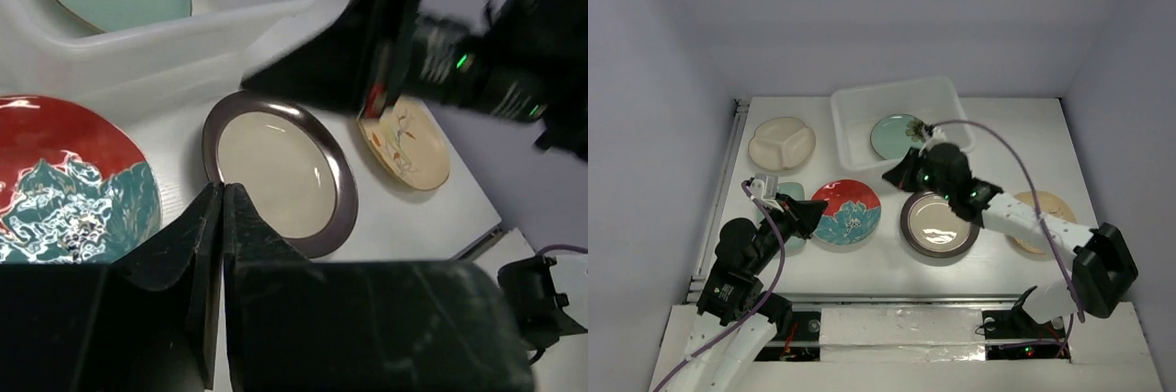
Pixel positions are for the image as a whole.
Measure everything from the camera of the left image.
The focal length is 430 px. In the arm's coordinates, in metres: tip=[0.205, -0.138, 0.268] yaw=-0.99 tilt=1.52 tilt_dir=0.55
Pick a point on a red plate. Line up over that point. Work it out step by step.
Red plate: pixel (7, 175)
Going straight down, the gripper lands at: (69, 334)
Offset right in the picture ≈ -0.079 m
Offset up in the picture ≈ 0.118 m
Picture right, in the arm's axes = (cos(yaw), sin(yaw)) = (cos(-0.99), sin(-0.99)) = (0.549, -0.836)
Picture up, in the arm's axes = (-sin(yaw), cos(yaw)) = (0.836, 0.549)
Move = offset right × picture right + offset up × picture up = -0.079 × (0.549, -0.836) + 0.118 × (0.836, 0.549) = (0.055, 0.131) m
Target = tip + move = (0.205, -0.138) + (0.055, 0.131) = (0.260, -0.007) m
Length of the move = √(0.055² + 0.131²) = 0.142 m
Lined up to begin with (within 0.02 m)? 0.142 ≥ 0.02, so no
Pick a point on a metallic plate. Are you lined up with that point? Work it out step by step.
Metallic plate: pixel (281, 171)
Going straight down, the gripper lands at: (69, 334)
Offset right in the picture ≈ 0.209 m
Offset up in the picture ≈ 0.210 m
Picture right, in the arm's axes = (cos(yaw), sin(yaw)) = (cos(-0.99), sin(-0.99)) = (0.549, -0.836)
Picture up, in the arm's axes = (-sin(yaw), cos(yaw)) = (0.836, 0.549)
Move = offset right × picture right + offset up × picture up = 0.209 × (0.549, -0.836) + 0.210 × (0.836, 0.549) = (0.290, -0.059) m
Target = tip + move = (0.205, -0.138) + (0.290, -0.059) = (0.495, -0.197) m
Length of the move = √(0.290² + (-0.059)²) = 0.296 m
Lined up (within 0.02 m)? 0.296 ≥ 0.02, so no
